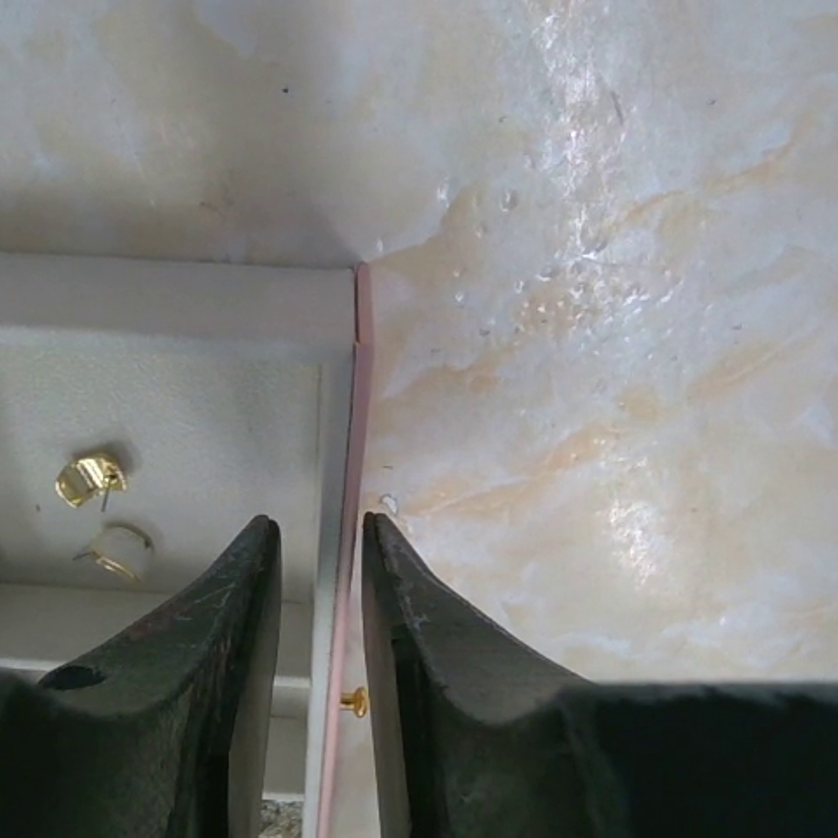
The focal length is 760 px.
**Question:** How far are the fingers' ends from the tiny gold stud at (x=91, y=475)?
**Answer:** 0.052 metres.

